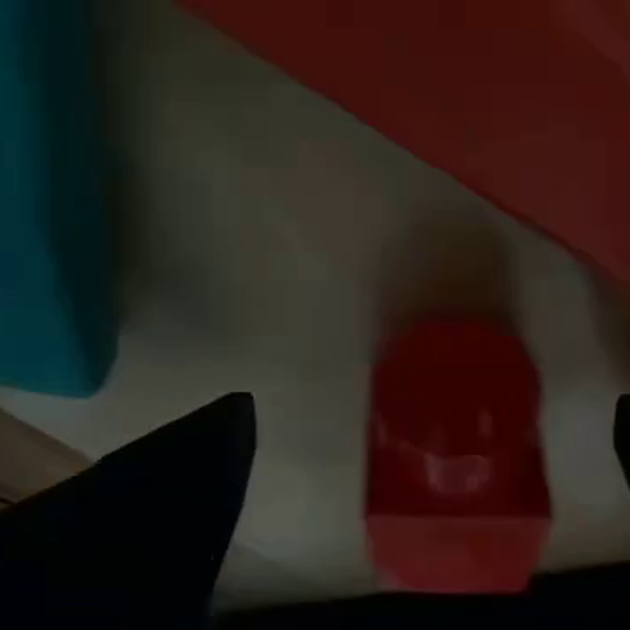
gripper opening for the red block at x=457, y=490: 3.0 centimeters
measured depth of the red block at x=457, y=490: 9.2 centimeters
